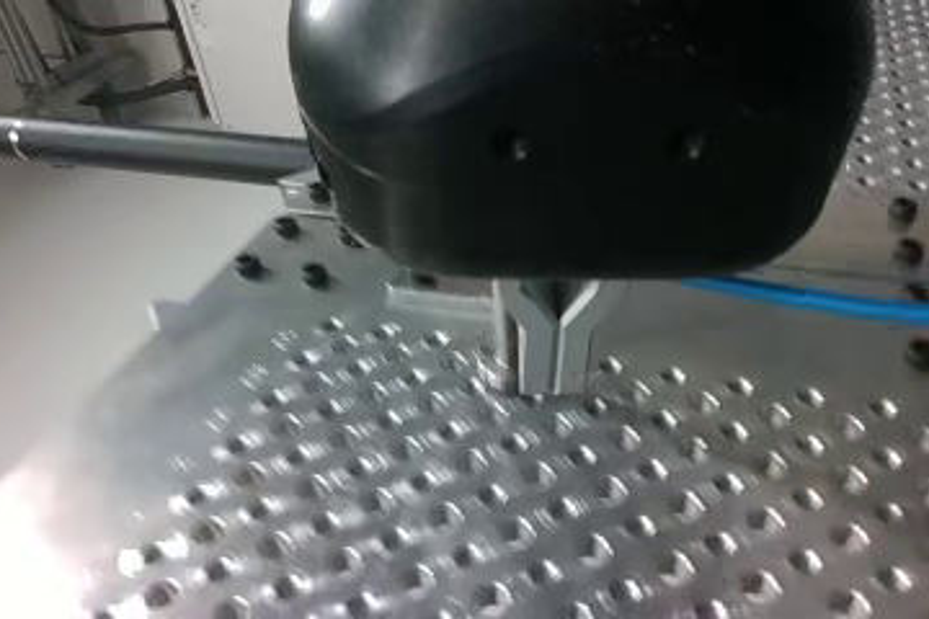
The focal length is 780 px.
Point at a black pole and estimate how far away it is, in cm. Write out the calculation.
Location: (241, 158)
Opposite edges: (123, 169), (127, 128)
Span in pixels = sqrt((127 - 123)^2 + (169 - 128)^2) = 41 px
True span: about 2.5 cm
Depth = focal length * true span / span in pixels = 780 * 2.5 / 41 = 47.6 cm
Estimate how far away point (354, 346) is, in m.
0.275
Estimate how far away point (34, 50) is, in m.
1.816
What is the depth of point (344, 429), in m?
0.242
